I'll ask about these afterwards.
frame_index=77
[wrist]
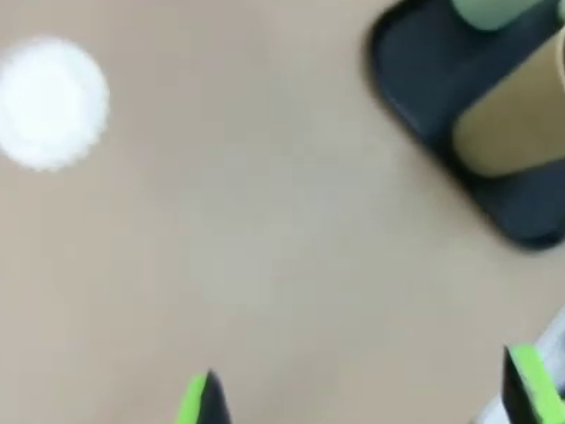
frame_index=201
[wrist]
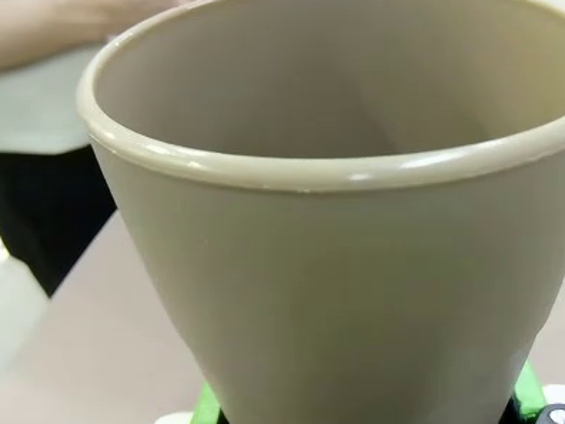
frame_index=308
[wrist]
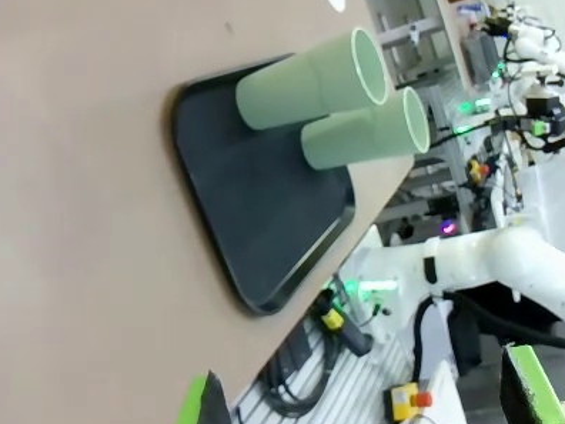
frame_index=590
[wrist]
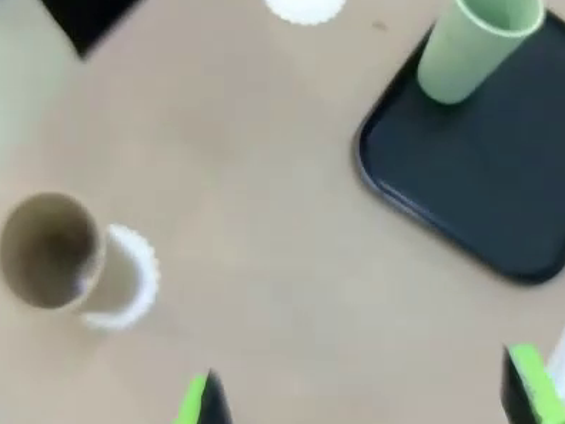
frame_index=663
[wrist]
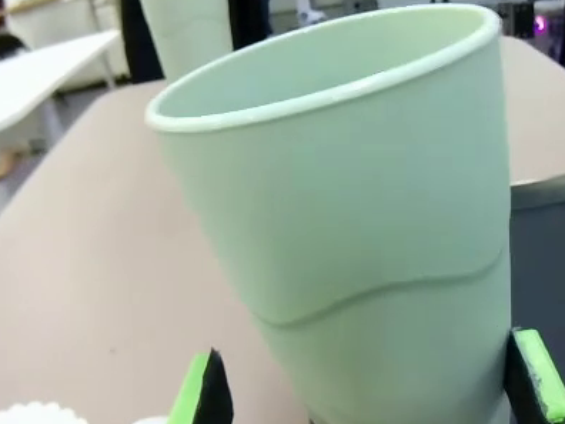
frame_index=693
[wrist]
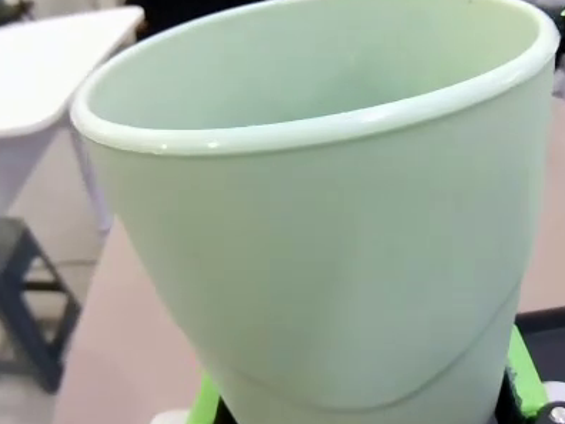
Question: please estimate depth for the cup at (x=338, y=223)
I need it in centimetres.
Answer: 5.8 centimetres

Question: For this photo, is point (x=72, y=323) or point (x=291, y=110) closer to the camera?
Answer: Point (x=291, y=110)

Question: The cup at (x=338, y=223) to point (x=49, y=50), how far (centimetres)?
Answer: 111.3 centimetres

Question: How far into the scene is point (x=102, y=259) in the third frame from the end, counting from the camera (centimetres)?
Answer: 33.5 centimetres

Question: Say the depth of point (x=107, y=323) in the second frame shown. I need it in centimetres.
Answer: 24.5 centimetres

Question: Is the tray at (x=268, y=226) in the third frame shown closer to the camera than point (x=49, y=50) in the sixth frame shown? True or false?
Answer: True

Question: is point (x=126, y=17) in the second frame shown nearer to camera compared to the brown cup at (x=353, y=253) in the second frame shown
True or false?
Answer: False

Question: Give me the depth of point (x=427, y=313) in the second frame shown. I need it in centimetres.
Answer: 6.0 centimetres

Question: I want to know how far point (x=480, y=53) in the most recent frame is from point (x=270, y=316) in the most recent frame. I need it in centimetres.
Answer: 6.9 centimetres

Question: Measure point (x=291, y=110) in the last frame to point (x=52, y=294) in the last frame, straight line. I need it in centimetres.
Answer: 166.6 centimetres

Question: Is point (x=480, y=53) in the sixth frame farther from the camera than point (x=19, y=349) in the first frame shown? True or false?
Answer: False

